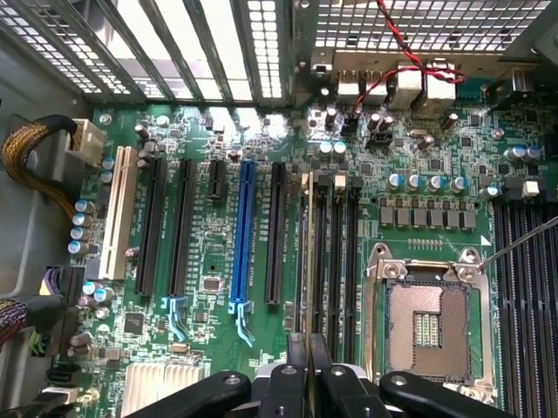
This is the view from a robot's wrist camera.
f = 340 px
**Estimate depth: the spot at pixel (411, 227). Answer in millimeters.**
222

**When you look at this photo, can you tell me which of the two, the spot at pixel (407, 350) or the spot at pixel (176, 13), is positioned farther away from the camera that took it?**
spot at pixel (407, 350)

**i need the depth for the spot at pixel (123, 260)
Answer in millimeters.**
220

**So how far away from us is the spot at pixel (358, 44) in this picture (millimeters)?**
202

